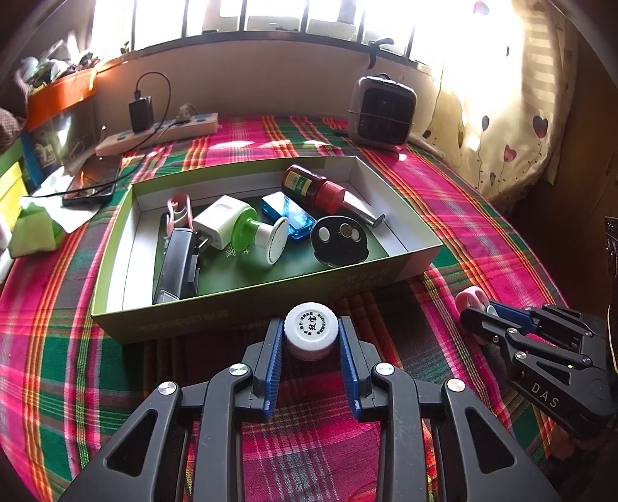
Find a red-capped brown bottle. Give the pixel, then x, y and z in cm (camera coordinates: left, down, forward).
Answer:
(313, 185), at (-0.5, -6.8, 20.3)

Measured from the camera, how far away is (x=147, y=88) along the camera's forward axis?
1.147ft

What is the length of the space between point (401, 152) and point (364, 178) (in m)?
0.241

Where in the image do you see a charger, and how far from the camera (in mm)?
(141,114), 291 mm

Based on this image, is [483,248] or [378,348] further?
[483,248]

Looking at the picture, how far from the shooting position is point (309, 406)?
11.3cm

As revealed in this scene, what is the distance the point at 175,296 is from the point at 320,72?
22.47 inches

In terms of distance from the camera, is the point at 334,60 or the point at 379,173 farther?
the point at 334,60

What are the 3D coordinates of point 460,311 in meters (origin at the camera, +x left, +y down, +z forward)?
(-0.122, 0.039, 0.160)

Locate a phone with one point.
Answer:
(93, 181)

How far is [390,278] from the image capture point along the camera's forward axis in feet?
0.547

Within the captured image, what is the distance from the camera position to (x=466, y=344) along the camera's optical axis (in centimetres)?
14.6

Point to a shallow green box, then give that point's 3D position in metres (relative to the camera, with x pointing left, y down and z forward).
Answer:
(247, 301), at (0.032, 0.021, 0.122)

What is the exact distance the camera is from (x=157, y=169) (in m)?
0.251

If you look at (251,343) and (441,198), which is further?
(441,198)

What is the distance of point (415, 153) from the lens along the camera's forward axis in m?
0.425

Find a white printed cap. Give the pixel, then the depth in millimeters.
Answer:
(311, 328), 113 millimeters

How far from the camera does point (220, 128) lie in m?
0.382

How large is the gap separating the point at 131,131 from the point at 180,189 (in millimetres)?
324

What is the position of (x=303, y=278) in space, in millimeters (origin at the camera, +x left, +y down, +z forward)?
(2, 9, 125)

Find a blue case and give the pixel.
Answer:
[288, 216]

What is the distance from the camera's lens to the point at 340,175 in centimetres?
25.9

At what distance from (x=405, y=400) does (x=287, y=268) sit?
4.97 inches
